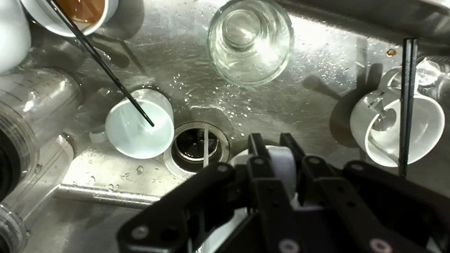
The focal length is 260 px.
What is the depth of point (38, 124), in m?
0.24
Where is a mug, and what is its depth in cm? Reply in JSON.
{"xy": [378, 142], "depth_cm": 42.4}
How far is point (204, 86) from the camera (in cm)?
39.6
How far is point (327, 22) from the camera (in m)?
0.36
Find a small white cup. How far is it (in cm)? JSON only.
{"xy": [141, 141], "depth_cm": 35.3}
